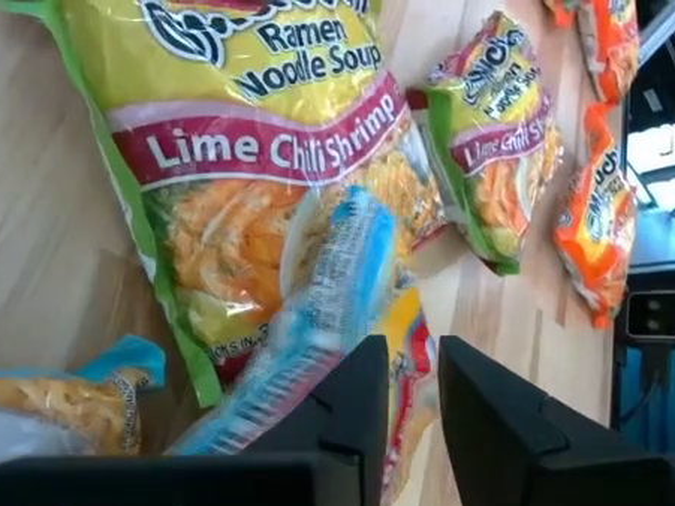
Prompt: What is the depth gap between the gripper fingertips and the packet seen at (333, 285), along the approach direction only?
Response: 2.6 cm.

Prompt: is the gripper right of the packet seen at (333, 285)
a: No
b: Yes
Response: b

